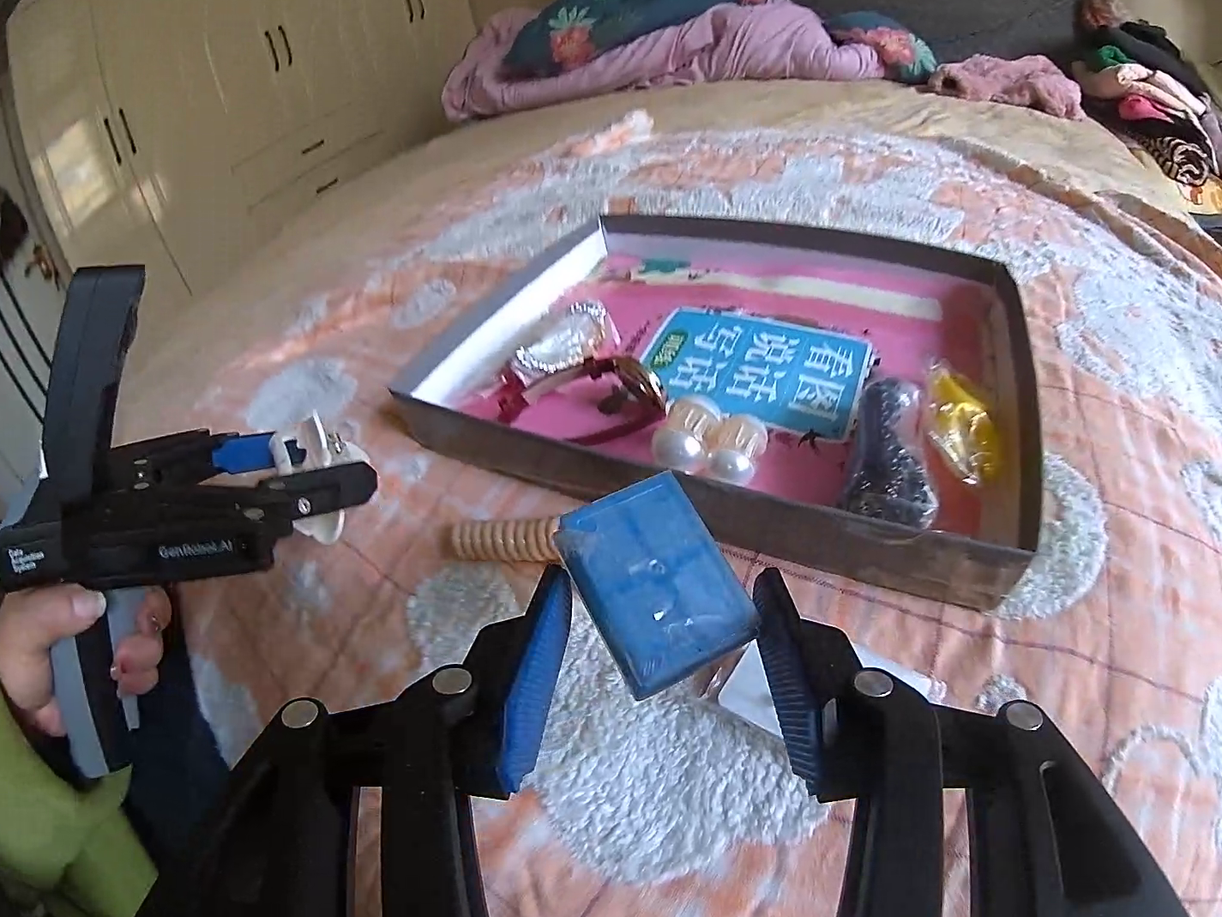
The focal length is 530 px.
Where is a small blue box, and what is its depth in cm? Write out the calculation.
Position in the image: (668, 606)
Edge pixels: (610, 495), (701, 665)
Span in pixels = √((701 - 610)² + (665 - 495)²) = 193 px
True span ≈ 4.2 cm
Distance = focal length × true span / span in pixels = 530 × 4.2 / 193 = 11.5 cm
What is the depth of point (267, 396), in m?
0.364
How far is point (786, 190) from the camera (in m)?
0.475
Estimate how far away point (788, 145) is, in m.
0.600
